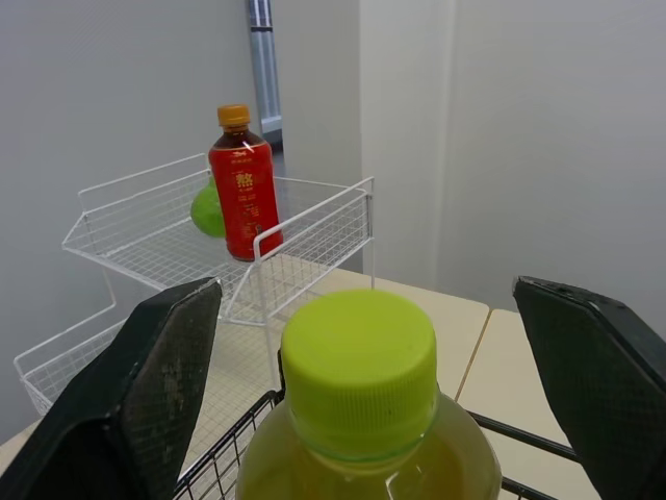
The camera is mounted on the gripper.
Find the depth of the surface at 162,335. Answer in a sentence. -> The picture puts the surface at 162,335 at a depth of 7 centimetres.
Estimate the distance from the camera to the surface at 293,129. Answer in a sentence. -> The depth of the surface at 293,129 is 84 centimetres.
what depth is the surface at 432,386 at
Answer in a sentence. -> The camera is separated from the surface at 432,386 by 8 centimetres.
